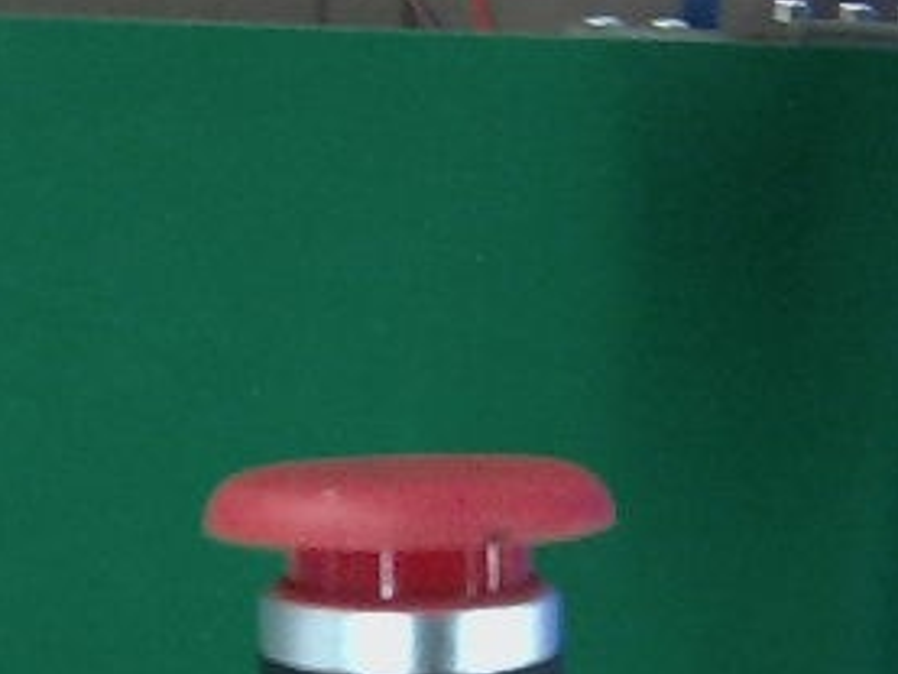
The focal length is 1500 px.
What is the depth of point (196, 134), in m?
0.286
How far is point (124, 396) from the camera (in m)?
0.292
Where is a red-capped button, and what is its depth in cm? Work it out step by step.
Pixel: (377, 529)
Edges: (209, 529), (601, 529)
Span in pixels = 601 − 209 = 392 px
Actual span ≈ 4.0 cm
Distance from the camera = focal length × actual span ÷ span in pixels = 1500 × 4.0 ÷ 392 = 15.3 cm
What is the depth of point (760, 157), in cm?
30.6
